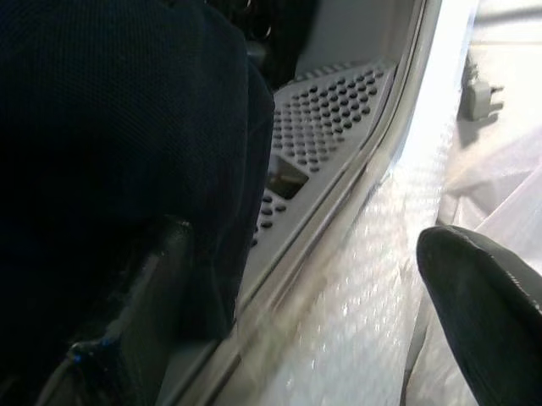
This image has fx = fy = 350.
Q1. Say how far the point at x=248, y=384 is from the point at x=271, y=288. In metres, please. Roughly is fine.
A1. 0.03

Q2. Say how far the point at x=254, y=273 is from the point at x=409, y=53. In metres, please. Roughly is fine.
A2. 0.17

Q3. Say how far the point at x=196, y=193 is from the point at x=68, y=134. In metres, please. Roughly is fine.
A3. 0.03

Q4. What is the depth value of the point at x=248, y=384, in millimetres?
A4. 98

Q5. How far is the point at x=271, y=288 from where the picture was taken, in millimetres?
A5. 114

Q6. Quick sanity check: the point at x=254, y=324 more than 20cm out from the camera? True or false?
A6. False.

